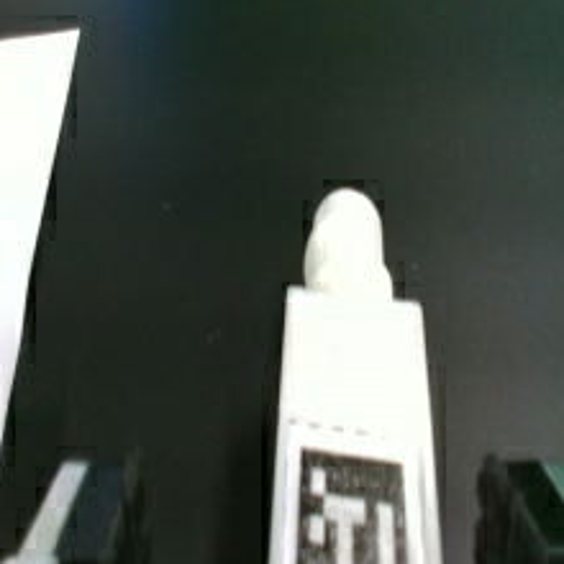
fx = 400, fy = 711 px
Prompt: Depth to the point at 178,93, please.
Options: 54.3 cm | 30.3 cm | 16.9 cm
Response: 16.9 cm

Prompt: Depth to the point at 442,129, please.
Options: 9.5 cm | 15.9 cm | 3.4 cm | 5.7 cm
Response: 15.9 cm

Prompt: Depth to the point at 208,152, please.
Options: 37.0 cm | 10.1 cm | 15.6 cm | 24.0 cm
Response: 15.6 cm

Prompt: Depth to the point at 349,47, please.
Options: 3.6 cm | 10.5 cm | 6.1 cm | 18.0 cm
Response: 18.0 cm

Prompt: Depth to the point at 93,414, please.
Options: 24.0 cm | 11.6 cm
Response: 11.6 cm

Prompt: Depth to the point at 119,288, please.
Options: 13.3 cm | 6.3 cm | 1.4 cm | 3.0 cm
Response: 13.3 cm

